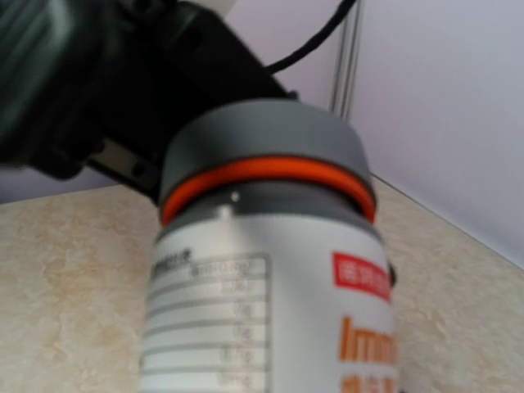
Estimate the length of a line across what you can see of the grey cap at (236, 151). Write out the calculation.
True size ≈ 4.4 cm
Endpoints: (166, 154), (362, 147)
Size in pixels = √((362 − 166)² + (154 − 147)²) = 196 px
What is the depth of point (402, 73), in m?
0.725
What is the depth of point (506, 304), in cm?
47.1
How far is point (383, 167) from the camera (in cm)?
81.0
